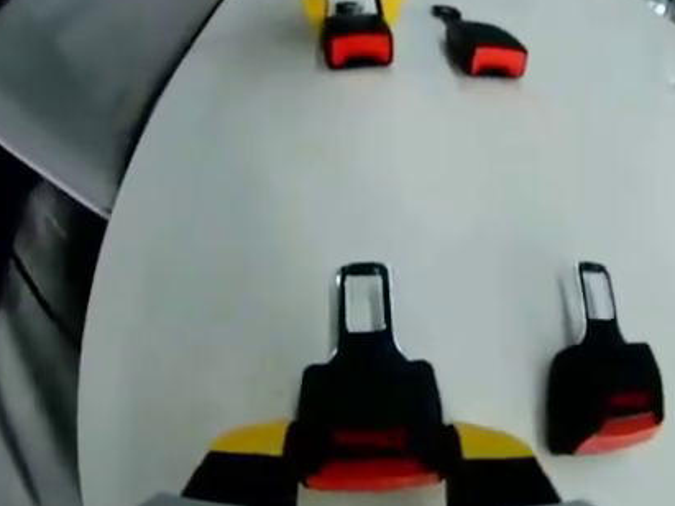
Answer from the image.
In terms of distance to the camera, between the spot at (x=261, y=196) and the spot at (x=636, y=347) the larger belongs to the spot at (x=261, y=196).
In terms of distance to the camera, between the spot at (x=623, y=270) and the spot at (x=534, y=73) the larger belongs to the spot at (x=534, y=73).
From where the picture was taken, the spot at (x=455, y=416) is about 5in away.
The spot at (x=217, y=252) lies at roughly 7in from the camera.
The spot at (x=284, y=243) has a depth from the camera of 7in.
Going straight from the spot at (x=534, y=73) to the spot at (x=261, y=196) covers 10in.
